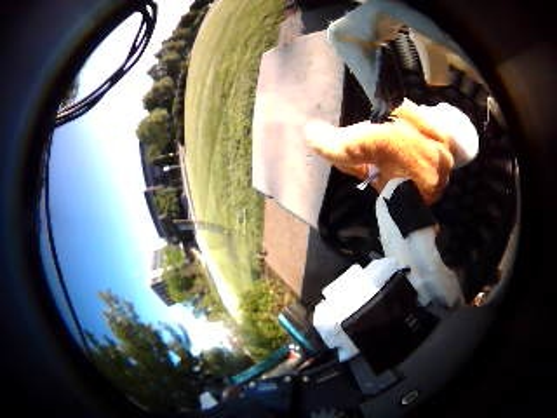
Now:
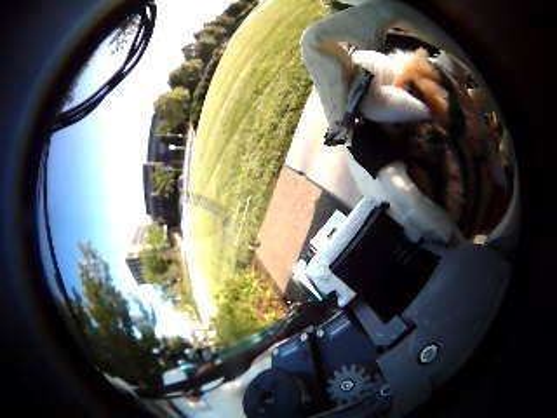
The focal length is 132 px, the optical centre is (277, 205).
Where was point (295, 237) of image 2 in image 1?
[297, 244]
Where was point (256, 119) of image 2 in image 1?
[230, 125]
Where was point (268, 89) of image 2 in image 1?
[233, 90]
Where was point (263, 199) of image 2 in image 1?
[258, 208]
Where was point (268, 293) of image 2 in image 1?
[286, 298]
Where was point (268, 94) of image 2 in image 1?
[234, 96]
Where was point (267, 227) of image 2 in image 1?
[268, 236]
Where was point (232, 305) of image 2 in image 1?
[253, 317]
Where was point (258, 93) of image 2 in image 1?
[226, 96]
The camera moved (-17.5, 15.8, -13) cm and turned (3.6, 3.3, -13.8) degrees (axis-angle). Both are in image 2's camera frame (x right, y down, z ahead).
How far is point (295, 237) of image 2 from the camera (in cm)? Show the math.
Match in image 1: (297, 244)
Lens distortion: small
Corrected for the turn = (297, 244) rotated by (-3.6, -3.3, 13.8) degrees = (279, 256)
Shift in y = 256 - 237 = 19 px
Pixels from centre = 256 - 205 = 51 px
Depth = (focal length * move down - pixels from centre * move ahead) / shift = (132 * 15.8 - 51 * (-13)) / 19 = (2085.6 - (-663)) / 19 = 2748.6 / 19 = 144.7 cm
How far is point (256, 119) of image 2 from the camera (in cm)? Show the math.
Match in image 1: (230, 125)
Lens distortion: too large to triangulate
Depth ~ 193.2 cm
